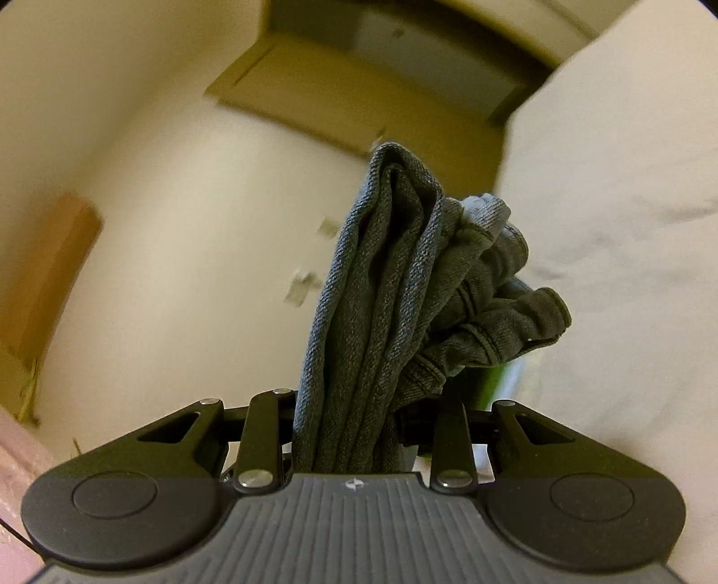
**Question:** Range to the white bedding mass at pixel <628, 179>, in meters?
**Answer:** Approximately 0.418 meters

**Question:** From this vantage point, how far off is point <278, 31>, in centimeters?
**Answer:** Approximately 168.0 centimeters

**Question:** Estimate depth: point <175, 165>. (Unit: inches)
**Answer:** Approximately 59.8 inches

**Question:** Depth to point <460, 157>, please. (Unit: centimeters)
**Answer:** Approximately 168.7 centimeters

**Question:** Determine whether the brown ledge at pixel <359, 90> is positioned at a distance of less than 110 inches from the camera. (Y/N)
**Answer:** Y

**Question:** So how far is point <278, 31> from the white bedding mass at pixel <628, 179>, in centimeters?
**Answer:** Approximately 237.9 centimeters

